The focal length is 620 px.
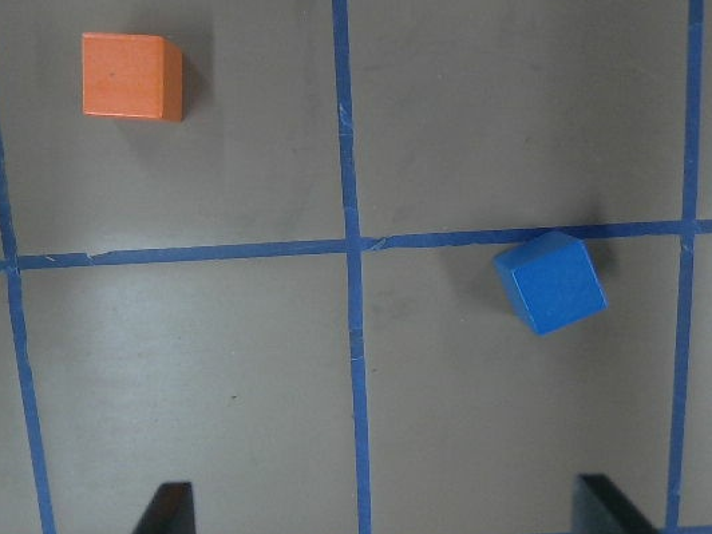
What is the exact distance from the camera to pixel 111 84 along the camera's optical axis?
1.223ft

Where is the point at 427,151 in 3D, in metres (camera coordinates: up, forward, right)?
(0.080, 0.433, 0.049)

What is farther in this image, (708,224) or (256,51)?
(708,224)

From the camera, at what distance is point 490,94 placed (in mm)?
428

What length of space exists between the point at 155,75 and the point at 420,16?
0.584ft

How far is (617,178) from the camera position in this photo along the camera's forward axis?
440 mm

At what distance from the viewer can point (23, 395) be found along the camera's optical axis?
456 mm

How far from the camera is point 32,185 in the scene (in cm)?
42.9

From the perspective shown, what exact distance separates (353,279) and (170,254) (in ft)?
0.434

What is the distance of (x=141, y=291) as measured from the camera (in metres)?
0.445

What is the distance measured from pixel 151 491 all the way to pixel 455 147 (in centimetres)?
34.3

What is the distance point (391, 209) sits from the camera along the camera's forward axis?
44.0 cm

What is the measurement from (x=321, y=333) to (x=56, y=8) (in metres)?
0.287

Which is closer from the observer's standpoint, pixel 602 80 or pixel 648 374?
pixel 602 80

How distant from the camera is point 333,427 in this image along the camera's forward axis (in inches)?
18.38

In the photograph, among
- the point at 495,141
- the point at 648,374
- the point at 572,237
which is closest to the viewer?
the point at 572,237

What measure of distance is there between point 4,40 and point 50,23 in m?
0.034

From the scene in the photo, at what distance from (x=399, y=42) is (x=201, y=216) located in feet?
0.593

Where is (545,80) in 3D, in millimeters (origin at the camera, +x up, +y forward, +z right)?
(126, 427, 128)

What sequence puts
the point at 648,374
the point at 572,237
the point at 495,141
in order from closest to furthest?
1. the point at 572,237
2. the point at 495,141
3. the point at 648,374

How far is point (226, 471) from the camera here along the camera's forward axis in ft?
1.544

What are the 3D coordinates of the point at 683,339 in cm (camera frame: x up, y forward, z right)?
(-5.3, 46.2, 23.8)
